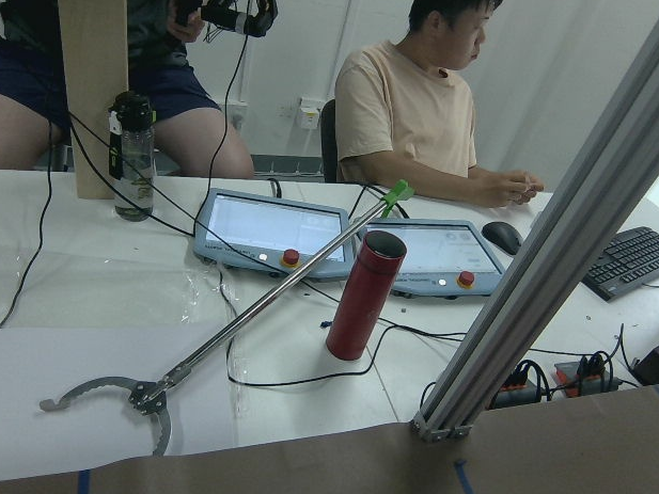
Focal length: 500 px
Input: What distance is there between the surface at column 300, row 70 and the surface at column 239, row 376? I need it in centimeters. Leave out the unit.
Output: 188.8
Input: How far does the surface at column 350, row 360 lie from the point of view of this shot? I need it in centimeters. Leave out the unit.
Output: 80.3
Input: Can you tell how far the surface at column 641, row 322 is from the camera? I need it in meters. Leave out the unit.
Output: 1.076
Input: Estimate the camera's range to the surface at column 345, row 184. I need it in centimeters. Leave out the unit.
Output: 124.2
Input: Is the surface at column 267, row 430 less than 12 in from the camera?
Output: no
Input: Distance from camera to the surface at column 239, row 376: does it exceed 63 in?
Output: no
